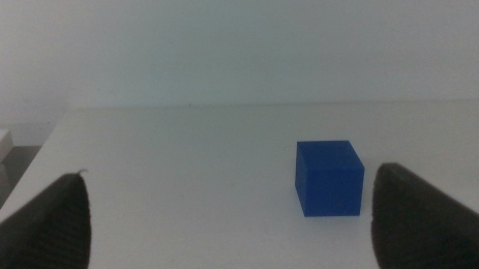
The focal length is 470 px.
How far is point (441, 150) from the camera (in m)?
0.531
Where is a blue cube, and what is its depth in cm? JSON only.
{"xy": [330, 176], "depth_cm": 41.2}
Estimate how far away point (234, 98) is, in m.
0.655
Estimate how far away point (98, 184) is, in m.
0.486
